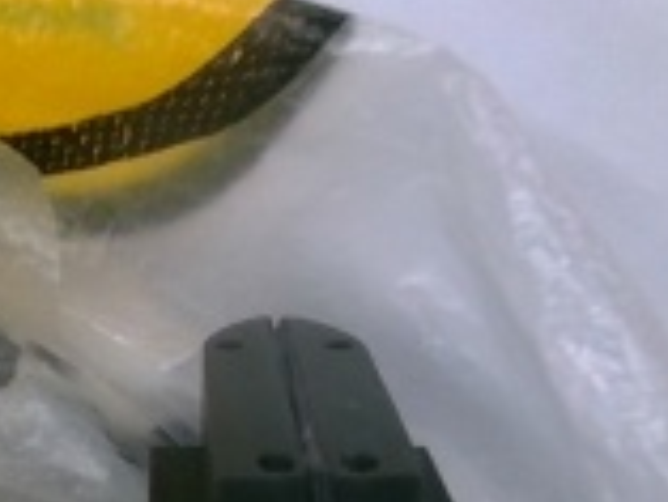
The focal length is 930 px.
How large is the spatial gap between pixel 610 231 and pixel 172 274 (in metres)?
0.06

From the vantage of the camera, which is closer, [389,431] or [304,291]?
[389,431]

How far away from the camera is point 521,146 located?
132mm

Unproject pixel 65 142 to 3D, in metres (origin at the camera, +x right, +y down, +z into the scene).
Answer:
(-0.036, -0.015, 0.122)

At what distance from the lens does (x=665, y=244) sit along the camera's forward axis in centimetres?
12.8

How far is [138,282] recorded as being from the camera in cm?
12.4

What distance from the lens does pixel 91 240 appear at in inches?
4.89

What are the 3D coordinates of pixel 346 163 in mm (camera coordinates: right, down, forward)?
(1, -11, 127)

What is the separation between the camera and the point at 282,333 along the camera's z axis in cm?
10.9

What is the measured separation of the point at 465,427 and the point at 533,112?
0.05 metres

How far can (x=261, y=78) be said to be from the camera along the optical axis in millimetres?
124

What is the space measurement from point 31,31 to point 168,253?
35 mm

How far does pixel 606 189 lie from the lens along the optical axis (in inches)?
5.20

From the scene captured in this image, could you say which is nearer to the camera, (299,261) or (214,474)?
(214,474)

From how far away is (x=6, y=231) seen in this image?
11.7cm

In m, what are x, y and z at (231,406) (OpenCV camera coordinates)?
(-0.010, 0.015, 0.088)

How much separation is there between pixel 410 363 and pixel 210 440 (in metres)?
0.04

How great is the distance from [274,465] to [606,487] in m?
0.05

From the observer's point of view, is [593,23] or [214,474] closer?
[214,474]

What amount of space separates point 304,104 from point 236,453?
5.9 cm

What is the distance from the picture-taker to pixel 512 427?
0.12 metres
